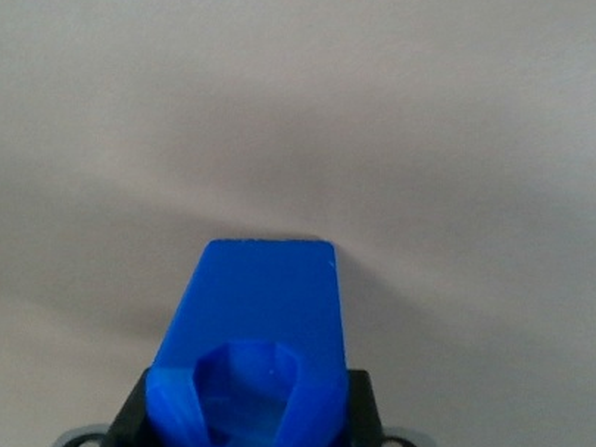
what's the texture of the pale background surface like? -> It's mostly plain and smooth-looking with a faint fine grain and soft shadows.
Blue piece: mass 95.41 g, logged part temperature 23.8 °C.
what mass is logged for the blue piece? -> 95.41 g
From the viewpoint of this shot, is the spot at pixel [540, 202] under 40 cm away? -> yes
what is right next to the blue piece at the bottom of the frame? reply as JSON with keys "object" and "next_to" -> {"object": "blue piece", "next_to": "black parts on its left and right"}
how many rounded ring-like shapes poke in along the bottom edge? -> Two are partly visible, one on the left and one on the right.
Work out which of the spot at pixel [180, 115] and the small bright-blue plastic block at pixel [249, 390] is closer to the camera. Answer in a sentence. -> Looking at the spot at pixel [180, 115] and the small bright-blue plastic block at pixel [249, 390], what sits nearer the lens is the small bright-blue plastic block at pixel [249, 390].
